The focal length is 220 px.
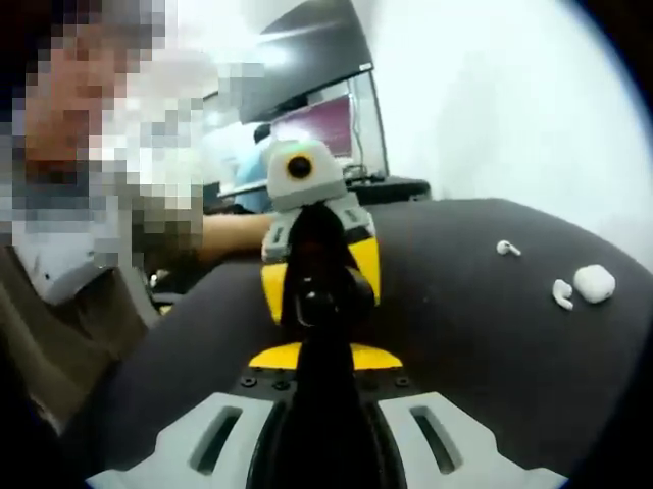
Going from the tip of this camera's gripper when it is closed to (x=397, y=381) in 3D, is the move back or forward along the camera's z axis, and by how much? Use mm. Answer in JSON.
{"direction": "back", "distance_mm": 59}

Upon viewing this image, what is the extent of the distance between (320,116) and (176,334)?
2.299 ft

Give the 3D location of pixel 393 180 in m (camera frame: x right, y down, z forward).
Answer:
(0.447, -0.434, 1.350)

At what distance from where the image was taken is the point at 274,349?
3.74 inches

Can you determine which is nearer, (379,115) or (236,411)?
(236,411)

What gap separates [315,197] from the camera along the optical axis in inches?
8.45

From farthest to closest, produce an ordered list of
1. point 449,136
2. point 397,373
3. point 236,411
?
point 449,136 > point 397,373 > point 236,411

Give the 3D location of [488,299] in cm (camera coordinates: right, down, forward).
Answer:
(12.8, 4.3, 13.2)

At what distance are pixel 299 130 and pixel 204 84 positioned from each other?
8.504 feet

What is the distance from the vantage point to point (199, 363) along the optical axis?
114 millimetres

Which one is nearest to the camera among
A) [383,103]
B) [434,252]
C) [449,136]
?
[434,252]

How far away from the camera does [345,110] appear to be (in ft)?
1.858

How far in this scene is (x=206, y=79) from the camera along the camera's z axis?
6.074 ft

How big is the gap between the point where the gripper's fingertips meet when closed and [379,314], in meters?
0.035

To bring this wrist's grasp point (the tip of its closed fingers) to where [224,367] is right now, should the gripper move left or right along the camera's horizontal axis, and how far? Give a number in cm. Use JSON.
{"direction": "left", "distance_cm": 7.7}

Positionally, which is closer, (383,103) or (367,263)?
(367,263)

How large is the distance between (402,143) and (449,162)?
0.797 m

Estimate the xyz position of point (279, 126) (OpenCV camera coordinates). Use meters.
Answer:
(-0.183, -0.457, 0.725)

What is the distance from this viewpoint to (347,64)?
42.3 centimetres

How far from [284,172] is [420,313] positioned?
0.173 meters

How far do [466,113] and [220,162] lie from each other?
257.3 centimetres

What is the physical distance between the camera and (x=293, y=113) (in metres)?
0.681

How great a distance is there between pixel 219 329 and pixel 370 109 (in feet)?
8.029

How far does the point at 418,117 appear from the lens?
1.054m

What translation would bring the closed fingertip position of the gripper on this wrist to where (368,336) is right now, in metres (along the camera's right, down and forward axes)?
(0.016, 0.004, 0.001)

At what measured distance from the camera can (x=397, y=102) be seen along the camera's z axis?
135.0 cm

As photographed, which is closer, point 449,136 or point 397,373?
point 397,373
